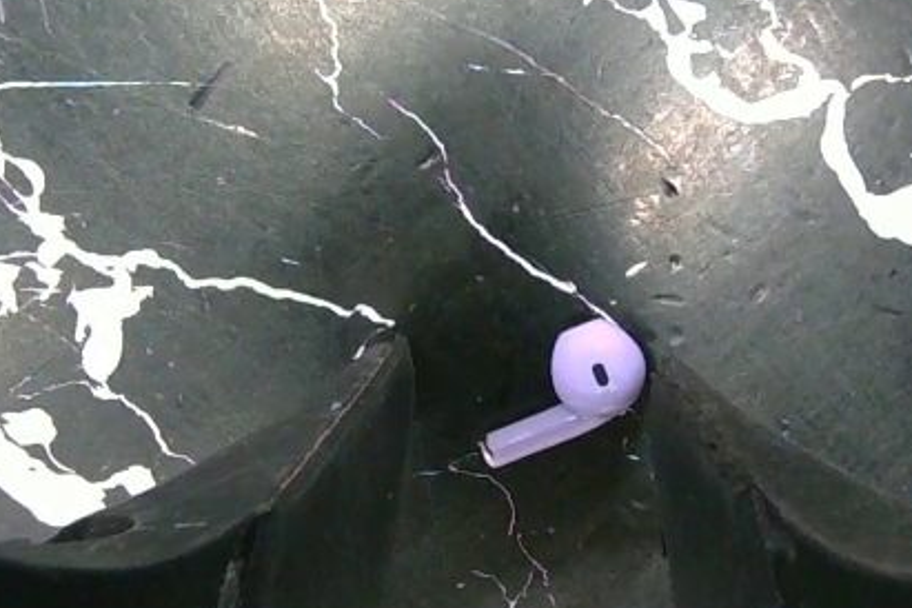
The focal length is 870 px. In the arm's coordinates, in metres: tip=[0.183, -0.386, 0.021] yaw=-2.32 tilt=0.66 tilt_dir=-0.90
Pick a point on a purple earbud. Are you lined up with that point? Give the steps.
Purple earbud: at (595, 362)
Spot straight below the gripper: (526, 359)
Gap right in the image ≈ 0.011 m
Gap up in the image ≈ 0.002 m
Image right, in the arm's axes = (cos(yaw), sin(yaw)) = (cos(-2.32), sin(-2.32)) = (-0.681, -0.732)
Image up, in the arm's axes = (-sin(yaw), cos(yaw)) = (0.732, -0.681)
Move = gap right × image right + gap up × image up = 0.011 × (-0.681, -0.732) + 0.002 × (0.732, -0.681) = (-0.006, -0.009) m
New position = tip + move = (0.183, -0.386) + (-0.006, -0.009) = (0.177, -0.395) m
Length of the move = √((-0.006)² + (-0.009)²) = 0.011 m
Lined up (within 0.02 m)? 0.011 < 0.02, so yes
